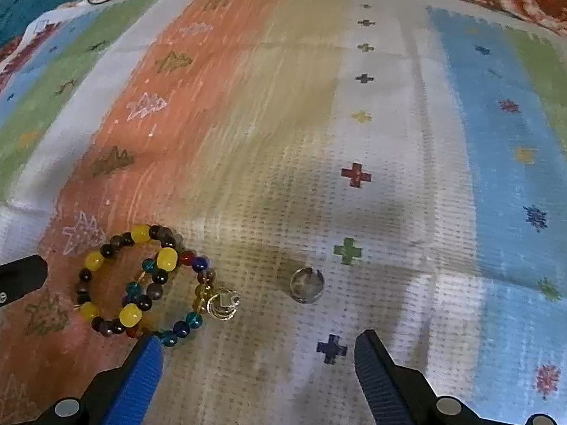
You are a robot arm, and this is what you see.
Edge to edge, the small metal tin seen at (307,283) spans 1.9 centimetres.
